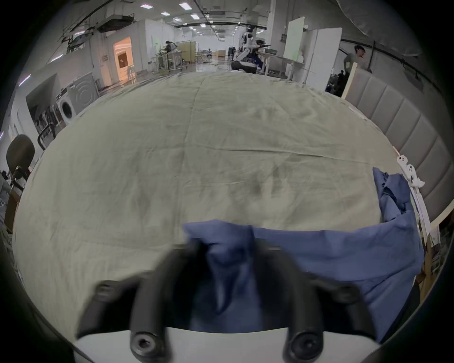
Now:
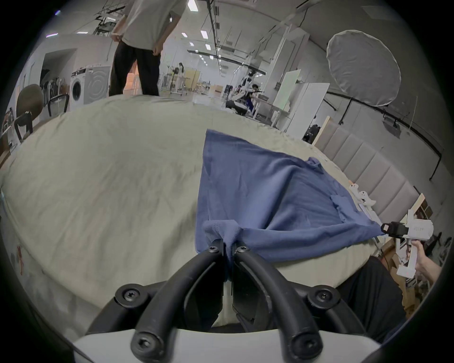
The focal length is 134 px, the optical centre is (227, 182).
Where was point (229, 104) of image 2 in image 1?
[235, 65]
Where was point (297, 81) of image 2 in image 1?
[304, 30]
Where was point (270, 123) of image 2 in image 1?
[285, 77]
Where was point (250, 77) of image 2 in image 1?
[250, 33]
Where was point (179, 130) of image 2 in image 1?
[129, 131]
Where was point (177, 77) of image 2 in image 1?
[172, 54]
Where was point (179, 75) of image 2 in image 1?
[173, 51]
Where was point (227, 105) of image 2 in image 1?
[233, 67]
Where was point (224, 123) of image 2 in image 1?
[216, 88]
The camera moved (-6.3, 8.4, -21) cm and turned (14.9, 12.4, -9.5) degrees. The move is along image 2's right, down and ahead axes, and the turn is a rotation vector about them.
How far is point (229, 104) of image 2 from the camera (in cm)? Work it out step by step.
Match in image 1: (235, 65)
Lens distortion: too large to triangulate
Depth by eye ≈ 369.6 cm
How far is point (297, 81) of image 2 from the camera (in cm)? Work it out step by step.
Match in image 1: (304, 30)
Lens distortion: too large to triangulate
Depth by eye ≈ 314.7 cm
